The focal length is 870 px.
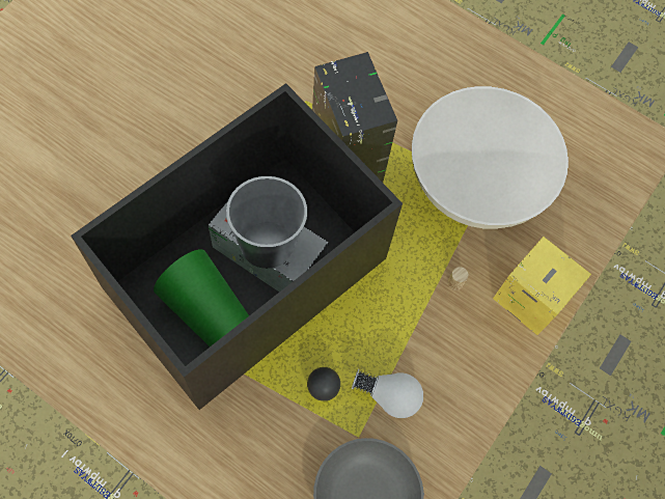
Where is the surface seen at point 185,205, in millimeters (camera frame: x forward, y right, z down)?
(1044, -179, -53)

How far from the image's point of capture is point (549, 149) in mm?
1121

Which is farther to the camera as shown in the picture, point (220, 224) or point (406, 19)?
point (406, 19)

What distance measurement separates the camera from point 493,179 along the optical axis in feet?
3.78

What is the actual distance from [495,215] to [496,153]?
94 mm

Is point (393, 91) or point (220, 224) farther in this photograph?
point (393, 91)

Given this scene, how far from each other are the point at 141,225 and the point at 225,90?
0.28 metres

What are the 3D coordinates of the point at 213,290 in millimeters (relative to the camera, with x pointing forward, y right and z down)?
(1003, -139, 48)

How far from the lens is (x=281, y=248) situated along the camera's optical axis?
0.94 meters

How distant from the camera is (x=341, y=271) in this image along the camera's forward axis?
99.3 cm

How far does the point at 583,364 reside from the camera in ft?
6.53

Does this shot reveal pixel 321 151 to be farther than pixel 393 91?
No

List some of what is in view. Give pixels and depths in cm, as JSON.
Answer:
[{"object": "cylinder", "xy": [458, 278], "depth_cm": 106.9}, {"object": "box", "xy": [541, 285], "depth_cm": 101.2}, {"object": "cup", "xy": [267, 219], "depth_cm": 102.7}]

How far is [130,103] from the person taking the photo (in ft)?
3.85

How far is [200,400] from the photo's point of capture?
99.5 cm

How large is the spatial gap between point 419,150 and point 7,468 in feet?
4.05

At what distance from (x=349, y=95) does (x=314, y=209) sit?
7.50 inches

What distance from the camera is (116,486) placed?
6.036 feet
